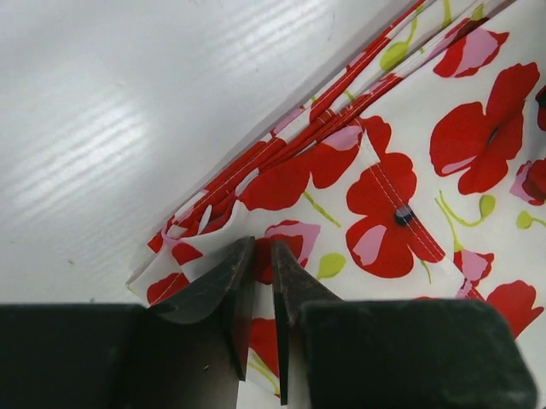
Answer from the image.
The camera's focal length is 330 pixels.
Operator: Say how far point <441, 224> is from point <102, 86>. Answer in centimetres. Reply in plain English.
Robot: In the real scene, point <441, 224> and point <102, 86> are separated by 17.2 cm, point to point.
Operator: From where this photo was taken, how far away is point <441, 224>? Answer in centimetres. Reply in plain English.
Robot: Point <441, 224> sits 17.7 cm from the camera.
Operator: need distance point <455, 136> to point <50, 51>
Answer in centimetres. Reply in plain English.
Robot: As the crow flies, point <455, 136> to point <50, 51> is 17.8 cm.
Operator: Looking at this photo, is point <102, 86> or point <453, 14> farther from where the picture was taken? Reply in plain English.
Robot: Depth comparison of point <102, 86> and point <453, 14>: the farther is point <453, 14>.
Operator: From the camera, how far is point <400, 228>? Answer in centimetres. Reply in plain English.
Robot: Point <400, 228> appears at a camera distance of 17.0 cm.
